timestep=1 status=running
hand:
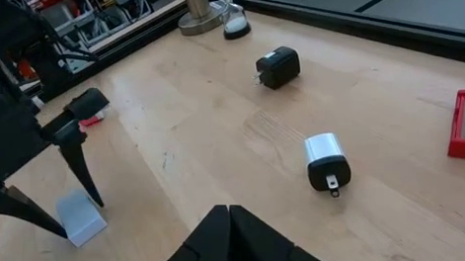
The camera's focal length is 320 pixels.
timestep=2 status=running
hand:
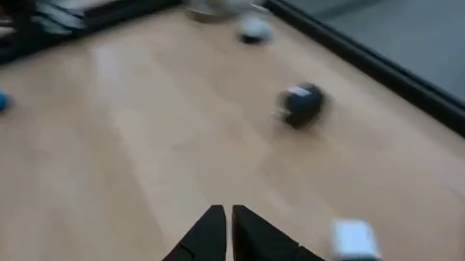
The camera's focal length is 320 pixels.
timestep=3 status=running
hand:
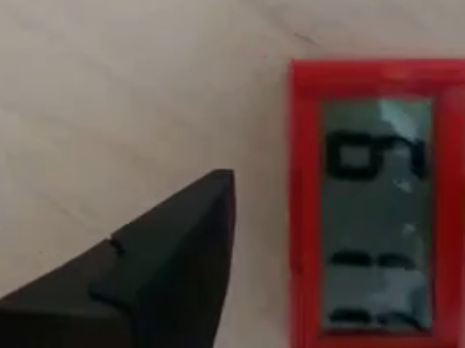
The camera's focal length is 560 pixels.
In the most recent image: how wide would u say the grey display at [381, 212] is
0.020 metres
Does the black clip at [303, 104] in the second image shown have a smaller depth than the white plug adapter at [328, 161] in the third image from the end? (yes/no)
No
